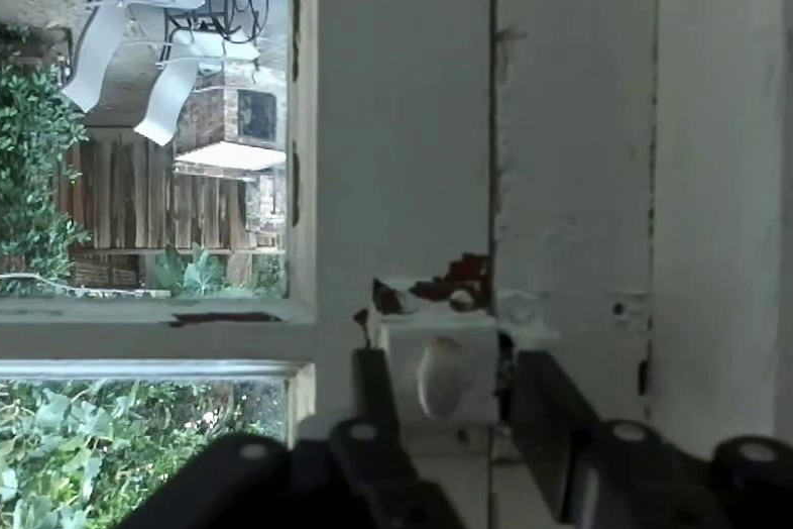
Q1. How wide do my fingers need to spread to hold the rounded knob? Report lengths in cm.
A1. 1.4 cm

Q2. Quick one: depth of the rounded knob? Report lengths in cm.
A2. 17.6 cm

